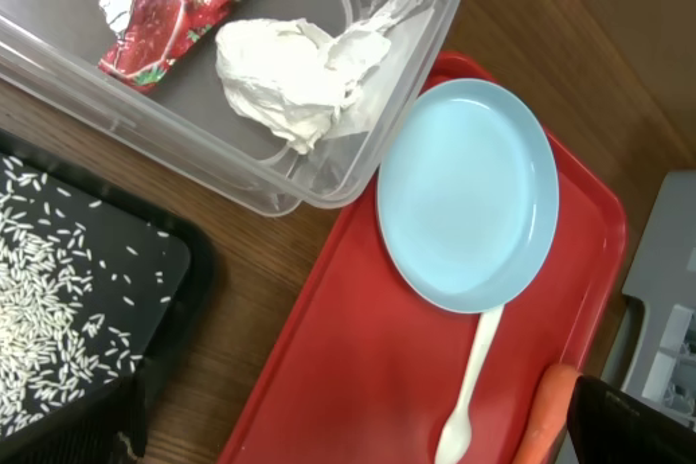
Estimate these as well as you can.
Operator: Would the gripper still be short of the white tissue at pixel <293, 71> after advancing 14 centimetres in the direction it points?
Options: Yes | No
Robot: Yes
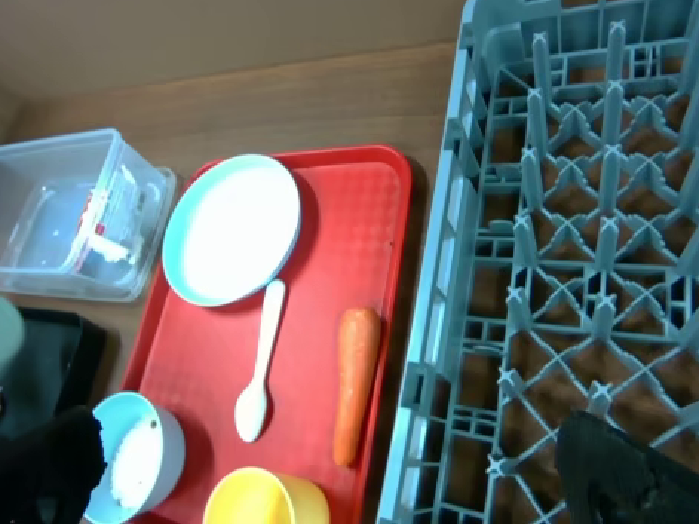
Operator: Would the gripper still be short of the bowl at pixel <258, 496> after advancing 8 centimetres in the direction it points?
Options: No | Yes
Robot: Yes
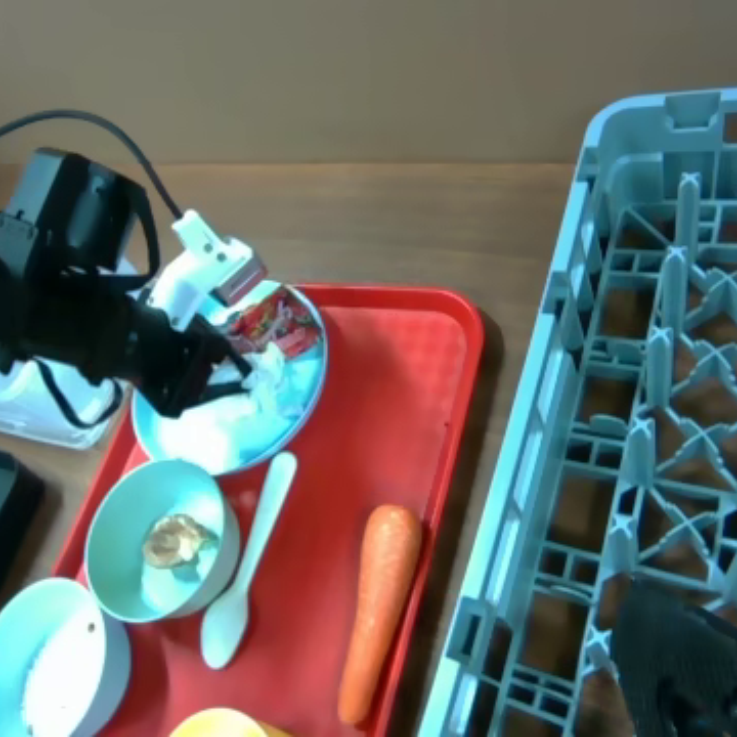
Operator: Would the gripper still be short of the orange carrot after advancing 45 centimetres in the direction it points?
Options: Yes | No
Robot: No
